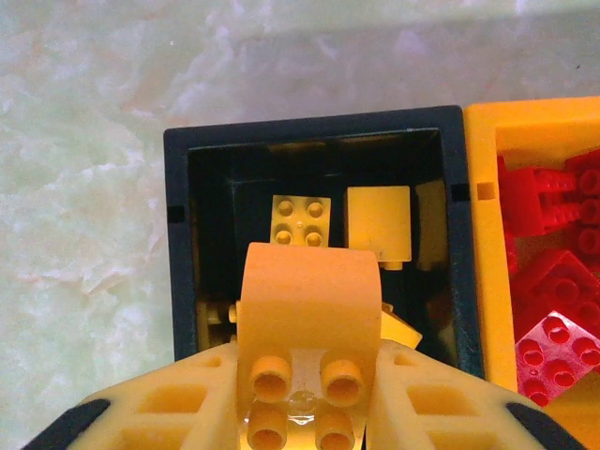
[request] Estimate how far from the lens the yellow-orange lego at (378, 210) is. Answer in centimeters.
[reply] Roughly 18.7 cm.
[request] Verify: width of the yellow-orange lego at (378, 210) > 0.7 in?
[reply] Yes.
